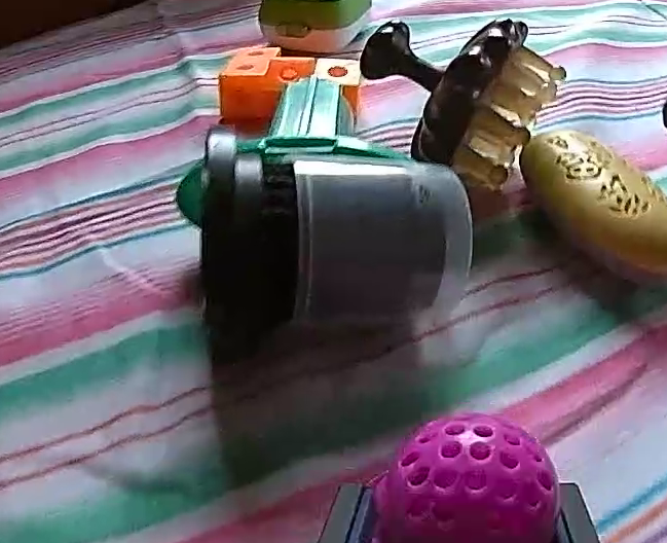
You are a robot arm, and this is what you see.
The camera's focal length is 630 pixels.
[INFO] pixel (343, 474) camera range: 13.9 cm
[INFO] pixel (427, 477)/pixel (265, 187) farther from lens: Pixel (265, 187)
[INFO] depth of pixel (531, 378): 15.8 cm
[INFO] camera-to-pixel (53, 84) distance: 30.7 cm
[INFO] camera range to pixel (401, 226): 15.0 cm
